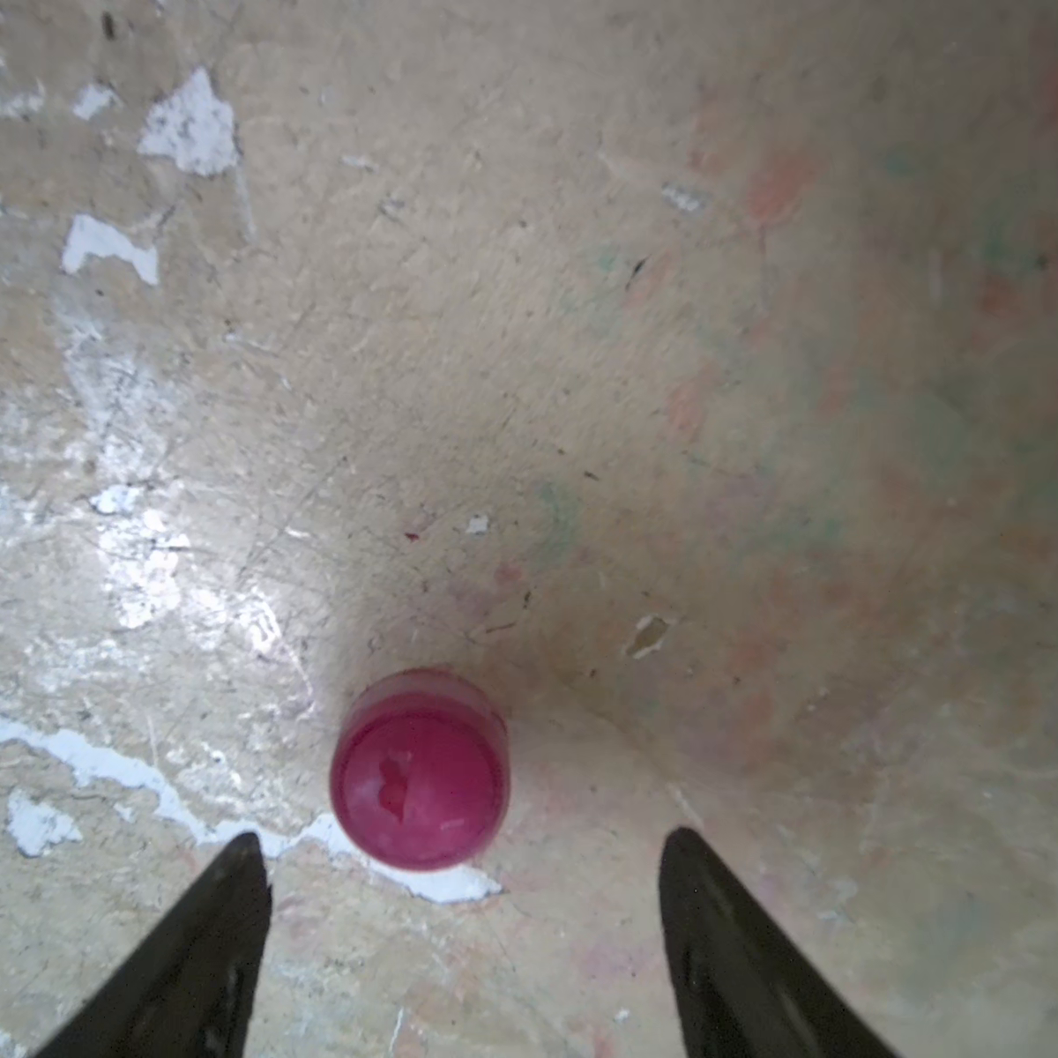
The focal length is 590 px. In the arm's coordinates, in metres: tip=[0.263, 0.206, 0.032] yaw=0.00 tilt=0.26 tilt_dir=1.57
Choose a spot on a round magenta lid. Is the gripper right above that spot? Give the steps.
Round magenta lid: at (418, 773)
Spot straight below the gripper: (464, 817)
Error right in the picture ≈ -0.008 m
Error up in the picture ≈ 0.008 m
Picture right, in the arm's axes = (cos(yaw), sin(yaw)) = (cos(0.00), sin(0.00)) = (1.000, 0.000)
Picture up, in the arm's axes = (-sin(yaw), cos(yaw)) = (0.000, 1.000)
Move = error right · picture right + error up · picture up = -0.008 · (1.000, 0.000) + 0.008 · (0.000, 1.000) = (-0.008, 0.008) m
Target = tip + move = (0.263, 0.206) + (-0.008, 0.008) = (0.255, 0.214) m
Length of the move = √((-0.008)² + 0.008²) = 0.011 m
Lined up (within 0.02 m)? 0.011 < 0.02, so yes
